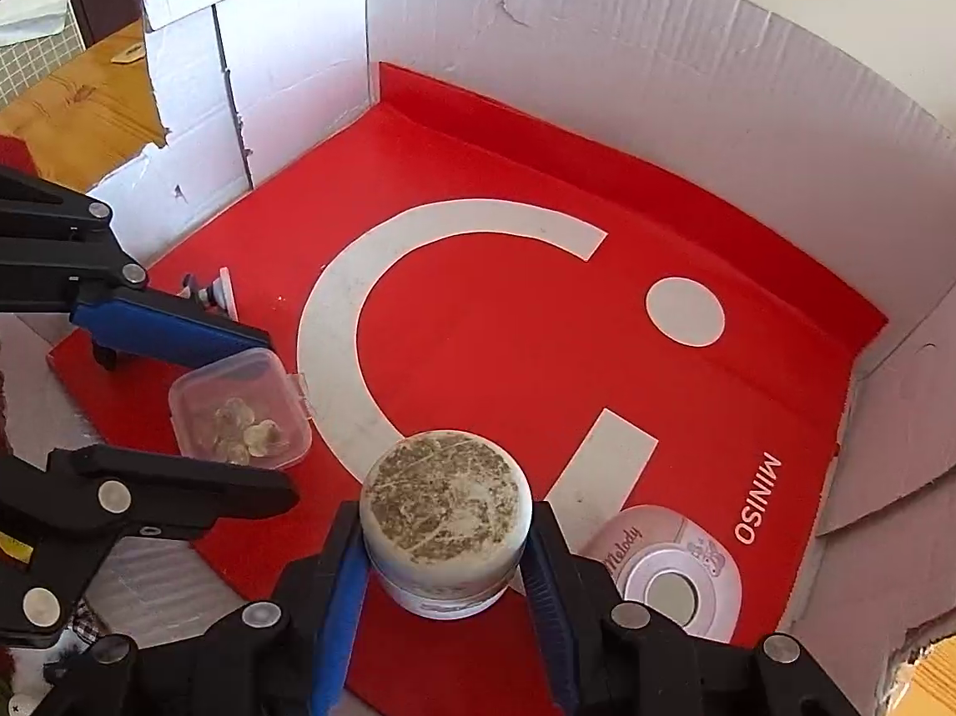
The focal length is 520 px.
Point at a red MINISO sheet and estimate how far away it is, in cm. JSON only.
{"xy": [488, 355], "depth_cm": 16.5}
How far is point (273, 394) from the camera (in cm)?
13.6
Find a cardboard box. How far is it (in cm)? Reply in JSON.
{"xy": [613, 22], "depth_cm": 14.6}
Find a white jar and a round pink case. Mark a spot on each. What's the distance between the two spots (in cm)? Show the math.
White jar: at (446, 501), depth ≈ 9.9 cm
Round pink case: at (676, 580), depth ≈ 10.2 cm
Gap in the image plane ≈ 5.6 cm
Depth gap = 10.2 - 9.9 = 0.3 cm
Total distance = √(gap in the image plane² + depth gap²) = √(5.6² + 0.3²) = 5.6 cm
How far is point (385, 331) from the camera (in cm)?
16.9
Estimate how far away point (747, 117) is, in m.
0.140
